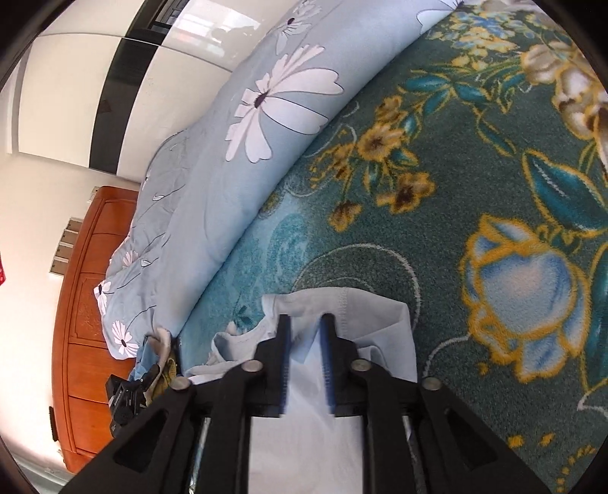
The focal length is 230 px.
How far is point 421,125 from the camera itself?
132 millimetres

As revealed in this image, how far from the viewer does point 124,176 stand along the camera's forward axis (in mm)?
1358

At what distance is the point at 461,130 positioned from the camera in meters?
0.11

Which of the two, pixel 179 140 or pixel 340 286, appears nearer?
pixel 340 286

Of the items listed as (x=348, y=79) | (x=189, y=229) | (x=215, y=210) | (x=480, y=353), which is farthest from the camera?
(x=189, y=229)

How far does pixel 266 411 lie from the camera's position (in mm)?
69

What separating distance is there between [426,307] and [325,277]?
0.09 meters

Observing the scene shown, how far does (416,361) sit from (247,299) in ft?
0.71

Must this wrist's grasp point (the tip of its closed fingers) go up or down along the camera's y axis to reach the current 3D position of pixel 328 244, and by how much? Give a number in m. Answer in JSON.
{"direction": "up", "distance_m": 0.050}

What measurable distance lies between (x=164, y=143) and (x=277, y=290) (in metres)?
1.34

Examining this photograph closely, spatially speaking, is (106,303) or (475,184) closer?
(475,184)

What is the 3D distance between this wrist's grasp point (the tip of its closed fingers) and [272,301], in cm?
7.8

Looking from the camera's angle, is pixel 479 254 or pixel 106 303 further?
pixel 106 303

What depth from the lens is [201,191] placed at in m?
0.38

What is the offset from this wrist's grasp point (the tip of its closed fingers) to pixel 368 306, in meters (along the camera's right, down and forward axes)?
(0.040, -0.008, 0.010)

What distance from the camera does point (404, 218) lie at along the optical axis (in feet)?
0.45

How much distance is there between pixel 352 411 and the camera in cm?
6.7

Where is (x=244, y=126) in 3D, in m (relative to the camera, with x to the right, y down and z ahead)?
(-0.075, -0.172, 0.256)

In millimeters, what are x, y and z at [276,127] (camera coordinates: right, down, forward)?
(-27, -136, 208)

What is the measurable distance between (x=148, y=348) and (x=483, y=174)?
2.527 ft

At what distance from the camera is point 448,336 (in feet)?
0.33

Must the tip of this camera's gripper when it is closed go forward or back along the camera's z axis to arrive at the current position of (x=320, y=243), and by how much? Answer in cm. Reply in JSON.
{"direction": "forward", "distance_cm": 6.7}

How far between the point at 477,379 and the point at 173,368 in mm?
688

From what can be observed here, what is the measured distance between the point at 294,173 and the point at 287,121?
0.211ft

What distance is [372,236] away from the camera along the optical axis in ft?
0.51

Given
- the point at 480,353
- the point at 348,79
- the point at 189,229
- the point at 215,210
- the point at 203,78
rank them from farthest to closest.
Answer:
the point at 203,78 → the point at 189,229 → the point at 215,210 → the point at 348,79 → the point at 480,353

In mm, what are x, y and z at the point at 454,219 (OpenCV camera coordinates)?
(85, -23, 110)
